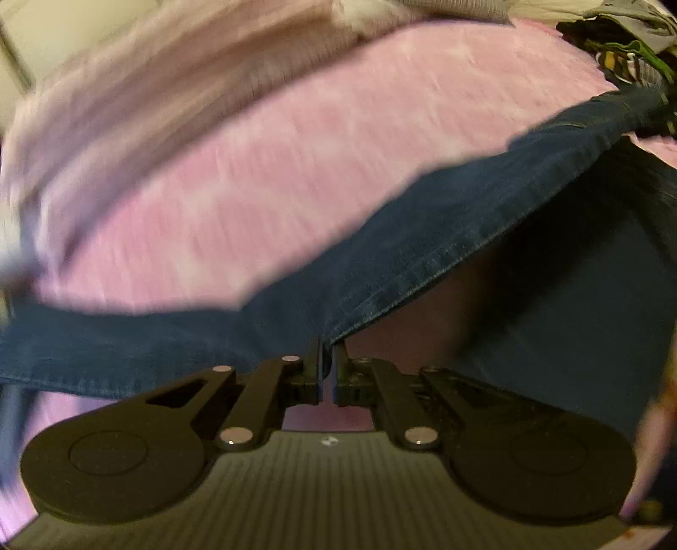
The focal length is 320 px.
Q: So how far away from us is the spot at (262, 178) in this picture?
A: Maybe 41.7 cm.
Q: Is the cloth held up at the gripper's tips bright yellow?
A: No, it's dark blue
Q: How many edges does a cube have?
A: Twelve
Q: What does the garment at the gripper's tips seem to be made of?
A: Denim
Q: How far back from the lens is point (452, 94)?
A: Looks like 44.8 cm.
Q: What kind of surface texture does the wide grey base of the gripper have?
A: Parallel ridges
